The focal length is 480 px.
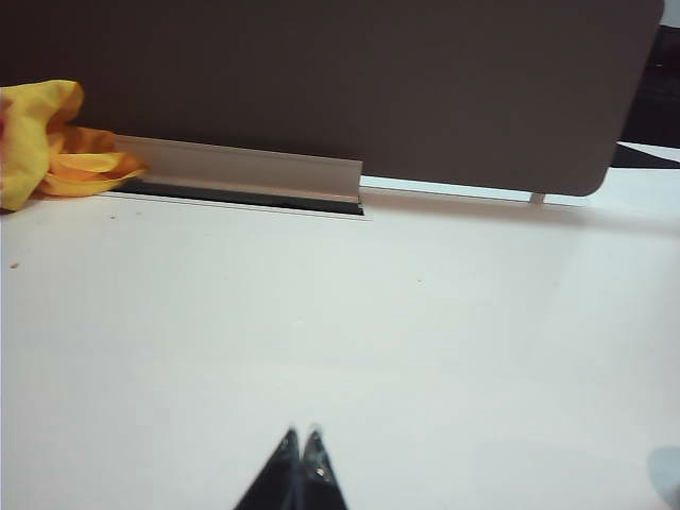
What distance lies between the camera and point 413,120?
2.454ft

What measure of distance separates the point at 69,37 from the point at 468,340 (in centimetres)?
65.1

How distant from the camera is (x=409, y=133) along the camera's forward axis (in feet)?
2.484

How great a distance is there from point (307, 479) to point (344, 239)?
35.5cm

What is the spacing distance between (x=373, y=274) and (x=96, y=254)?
0.946 ft

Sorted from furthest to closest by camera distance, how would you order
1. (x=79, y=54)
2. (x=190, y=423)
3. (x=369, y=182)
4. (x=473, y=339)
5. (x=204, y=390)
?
1. (x=369, y=182)
2. (x=79, y=54)
3. (x=473, y=339)
4. (x=204, y=390)
5. (x=190, y=423)

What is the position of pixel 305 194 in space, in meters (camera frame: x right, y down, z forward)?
(-0.067, -0.094, 0.736)

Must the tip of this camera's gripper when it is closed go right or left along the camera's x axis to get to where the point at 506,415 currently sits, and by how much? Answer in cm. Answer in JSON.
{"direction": "right", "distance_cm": 12.4}

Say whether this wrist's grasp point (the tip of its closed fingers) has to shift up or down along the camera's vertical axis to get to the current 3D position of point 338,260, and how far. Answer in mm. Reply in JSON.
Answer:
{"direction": "up", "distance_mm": 33}

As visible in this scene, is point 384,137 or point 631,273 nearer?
point 631,273

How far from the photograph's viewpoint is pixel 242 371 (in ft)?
1.193

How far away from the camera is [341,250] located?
22.61 inches

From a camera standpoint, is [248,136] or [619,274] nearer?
[619,274]

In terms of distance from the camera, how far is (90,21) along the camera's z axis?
0.649 m

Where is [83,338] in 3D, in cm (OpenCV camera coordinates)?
(-20.6, 6.4, 37.6)

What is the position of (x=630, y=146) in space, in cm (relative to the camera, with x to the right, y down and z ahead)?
(86.2, -33.8, 148.5)

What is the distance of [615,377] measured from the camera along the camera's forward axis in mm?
413

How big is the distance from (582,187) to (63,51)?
821mm

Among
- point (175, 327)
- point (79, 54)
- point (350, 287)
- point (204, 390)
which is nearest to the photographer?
point (204, 390)

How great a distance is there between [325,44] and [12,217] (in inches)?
17.88

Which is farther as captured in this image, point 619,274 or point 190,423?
point 619,274

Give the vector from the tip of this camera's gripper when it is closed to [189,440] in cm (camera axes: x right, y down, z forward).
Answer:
(-9.0, 7.6, 20.6)

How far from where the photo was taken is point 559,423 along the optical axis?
0.355m

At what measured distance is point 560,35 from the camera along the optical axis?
2.311 ft

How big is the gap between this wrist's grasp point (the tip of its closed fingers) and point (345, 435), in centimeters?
23.9

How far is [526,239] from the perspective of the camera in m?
0.679

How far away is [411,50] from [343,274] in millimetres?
376
